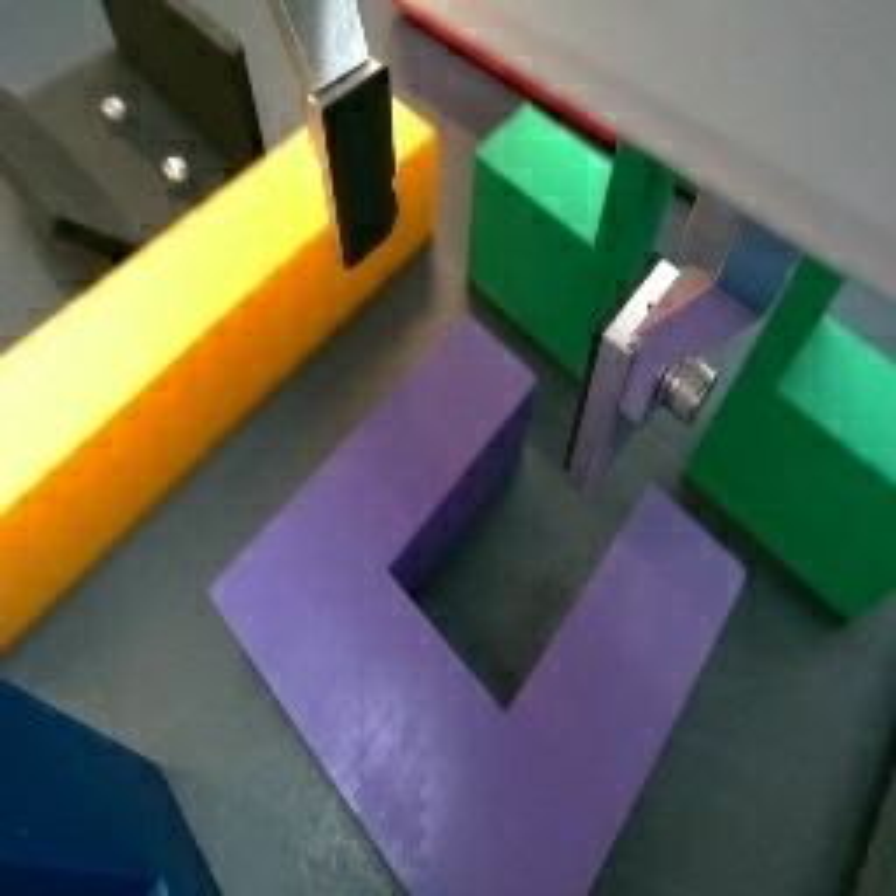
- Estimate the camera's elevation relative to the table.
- The camera is at 16.2 cm.
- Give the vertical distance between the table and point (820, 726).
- It's 0.0 cm up.
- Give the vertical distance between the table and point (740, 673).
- It's 0.0 cm up.
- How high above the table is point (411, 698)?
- Its height is 3.0 cm.
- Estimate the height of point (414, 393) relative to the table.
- Its height is 3.0 cm.
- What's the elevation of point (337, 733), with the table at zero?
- Its height is 3.0 cm.
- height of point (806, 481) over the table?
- Its height is 2.9 cm.
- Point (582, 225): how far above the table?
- It's 4.5 cm up.
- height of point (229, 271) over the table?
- It's 3.7 cm up.
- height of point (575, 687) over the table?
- It's 2.9 cm up.
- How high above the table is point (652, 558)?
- Its height is 3.0 cm.
